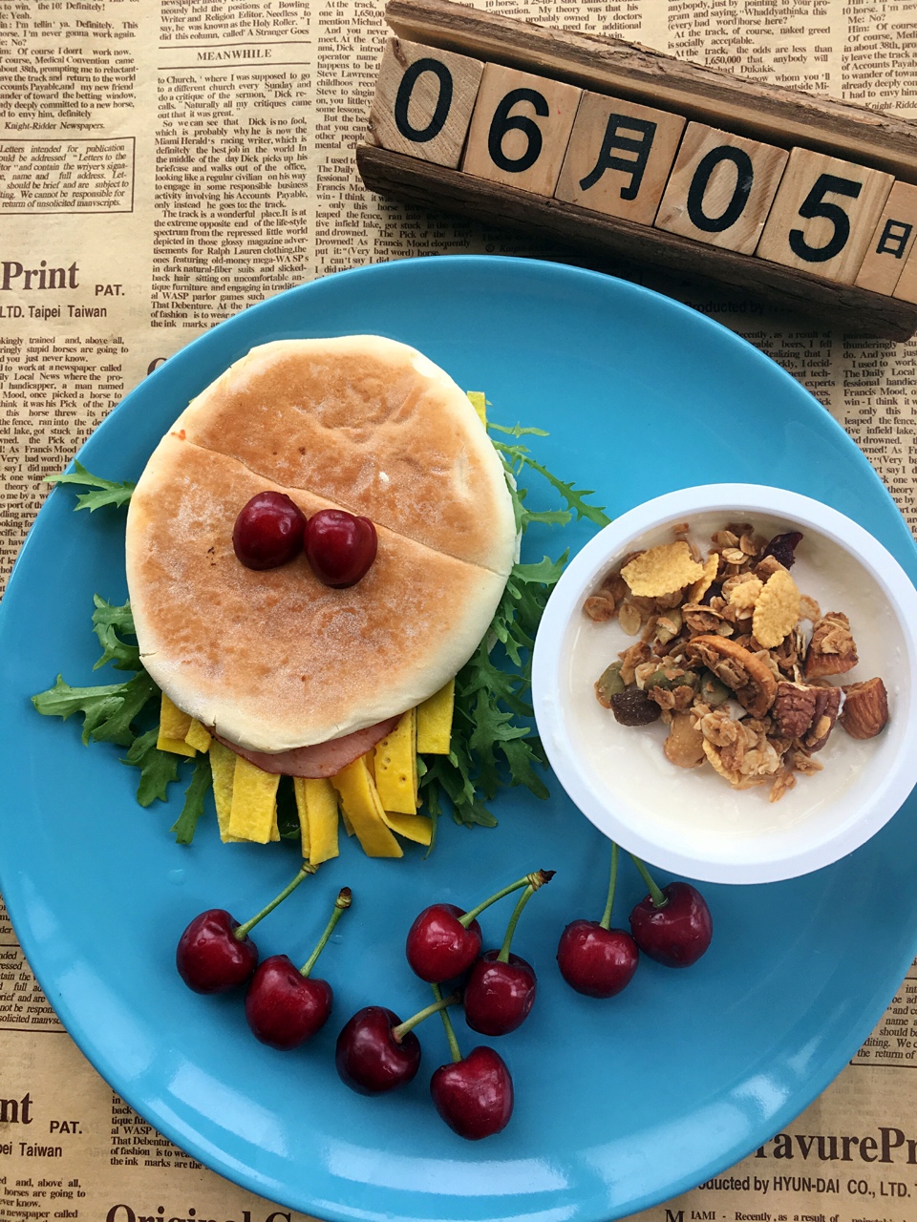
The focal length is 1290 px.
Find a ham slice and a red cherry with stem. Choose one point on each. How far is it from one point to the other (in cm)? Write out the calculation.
Ham slice: pixel (317, 751), depth ≈ 35.0 cm
Red cherry with stem: pixel (291, 994), depth ≈ 34.7 cm
Difference in the image plane ≈ 6.5 cm
Depth difference = 35.0 - 34.7 = 0.3 cm
Distance = √(difference in the image plane² + depth difference²) = √(6.5² + 0.3²) = 6.5 cm
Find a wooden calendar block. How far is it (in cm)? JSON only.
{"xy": [720, 188], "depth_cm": 36.8}
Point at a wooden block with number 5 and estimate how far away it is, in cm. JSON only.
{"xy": [824, 215], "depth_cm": 36.7}
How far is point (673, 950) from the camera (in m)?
0.34
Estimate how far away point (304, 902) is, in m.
0.36
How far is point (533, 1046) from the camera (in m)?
0.36
